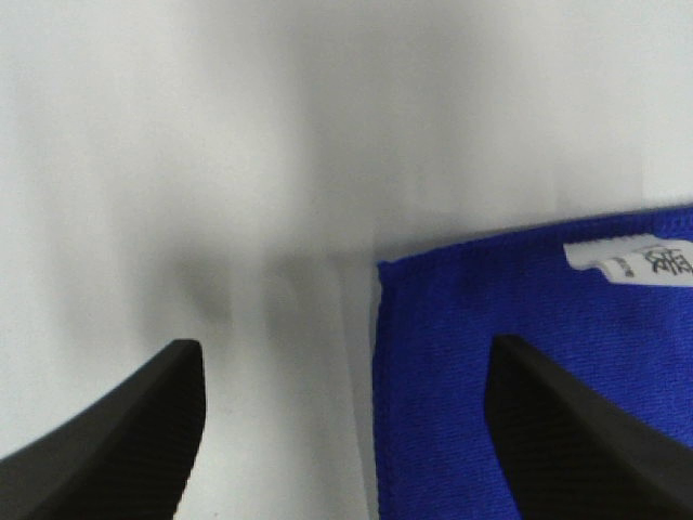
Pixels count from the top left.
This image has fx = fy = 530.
**Question:** what's the forward distance to the royal-blue towel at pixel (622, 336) from the fingertips along the gripper's axis
Reply in plain English.
**Answer:** I'd say 1.4 in.

**Question:** How far do the fingertips need to slide left or right to match up with the royal-blue towel? Reply in plain English.
**Answer:** About 3.2 in to the right, I think.

